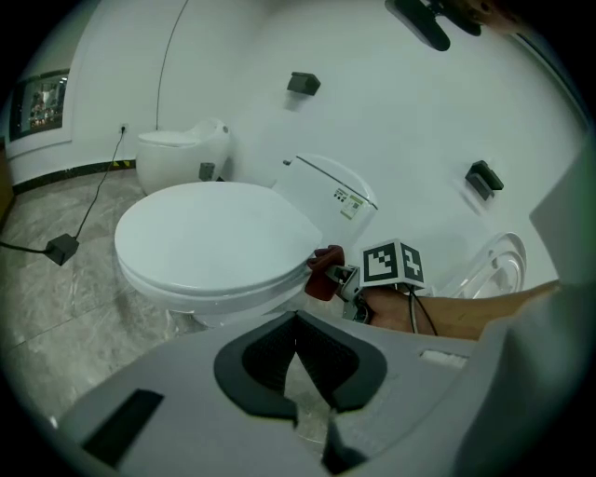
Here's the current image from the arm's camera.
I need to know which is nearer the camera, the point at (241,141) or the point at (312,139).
The point at (312,139).
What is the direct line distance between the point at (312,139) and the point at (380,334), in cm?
96.5 centimetres.
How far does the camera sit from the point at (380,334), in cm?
6.7 centimetres.
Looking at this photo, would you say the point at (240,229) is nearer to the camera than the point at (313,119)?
Yes.
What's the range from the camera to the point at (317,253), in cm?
33.0 centimetres.
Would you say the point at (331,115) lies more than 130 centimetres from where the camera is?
No.
